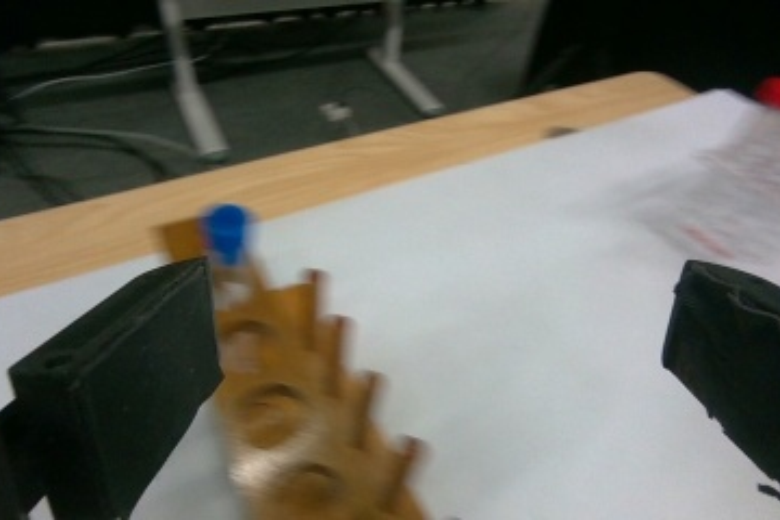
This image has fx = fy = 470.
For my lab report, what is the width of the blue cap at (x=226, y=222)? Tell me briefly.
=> It measures about 0.5 inches.
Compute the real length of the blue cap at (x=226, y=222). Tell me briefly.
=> around 0.8 inches
